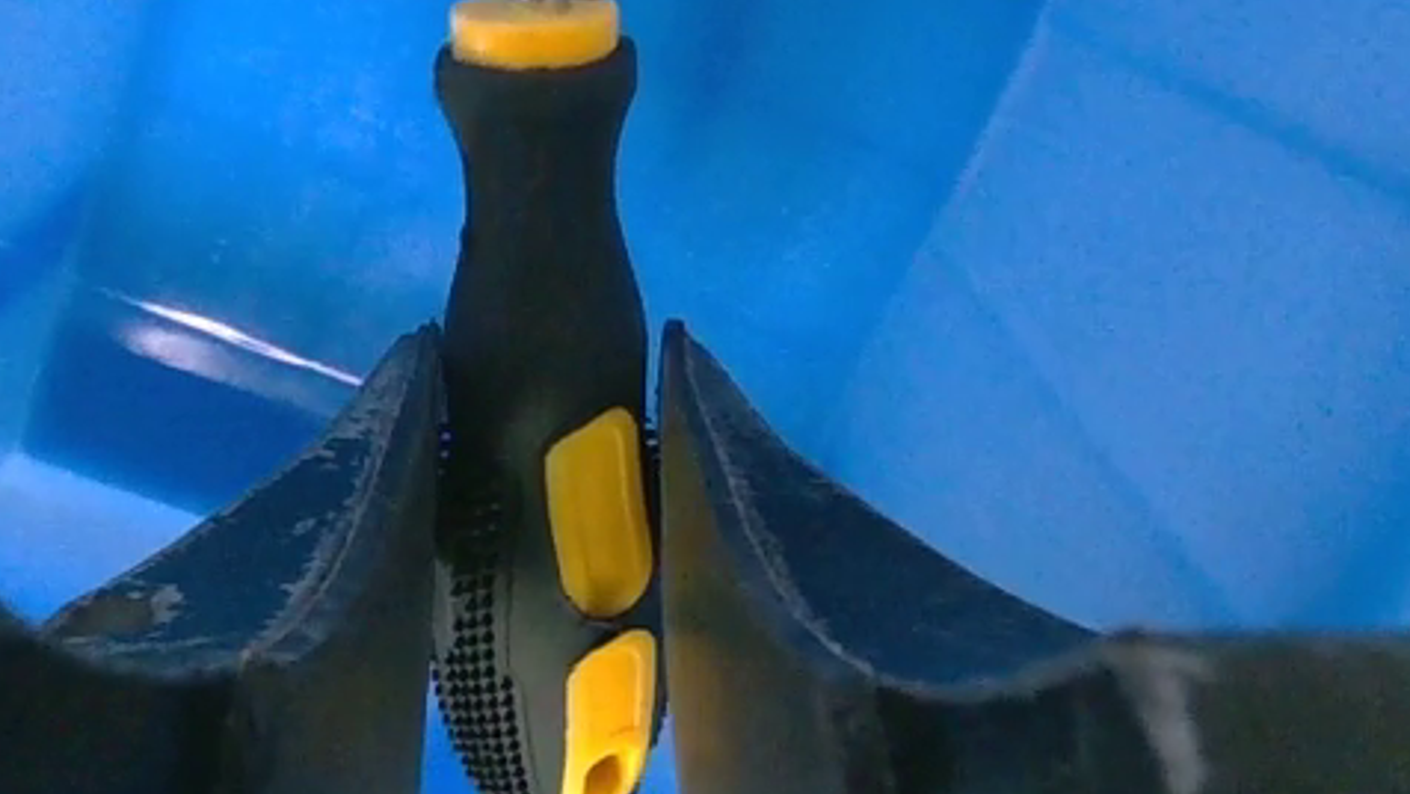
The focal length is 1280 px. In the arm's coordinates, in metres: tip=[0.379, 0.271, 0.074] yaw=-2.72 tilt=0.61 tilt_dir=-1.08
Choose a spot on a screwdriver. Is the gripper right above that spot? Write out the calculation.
Screwdriver: pixel (552, 496)
Where the gripper would land: (554, 361)
Gap right in the picture: about 0.001 m
Gap up in the picture: about -0.005 m
Picture right, in the arm's axes = (cos(yaw), sin(yaw)) = (cos(-2.72), sin(-2.72)) = (-0.912, -0.409)
Picture up, in the arm's axes = (-sin(yaw), cos(yaw)) = (0.409, -0.912)
Move = gap right * picture right + gap up * picture up = 0.001 * (-0.912, -0.409) + (-0.005) * (0.409, -0.912) = (-0.003, 0.004) m
Target = tip + move = (0.379, 0.271) + (-0.003, 0.004) = (0.376, 0.275) m
Distance to move = sqrt((-0.003)^2 + 0.004^2) = 0.005 m
Lined up (within 0.02 m)? 0.005 < 0.02, so yes
